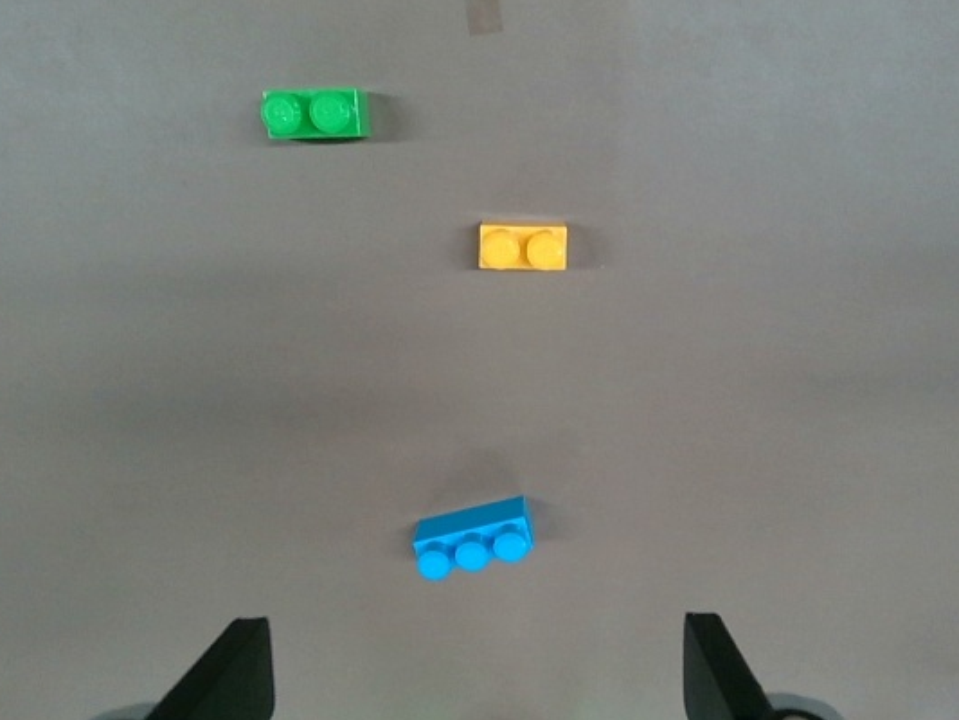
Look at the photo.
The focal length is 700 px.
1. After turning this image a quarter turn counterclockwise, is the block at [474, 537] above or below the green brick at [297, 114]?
above
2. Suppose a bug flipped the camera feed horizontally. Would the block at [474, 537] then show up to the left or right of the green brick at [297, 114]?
left
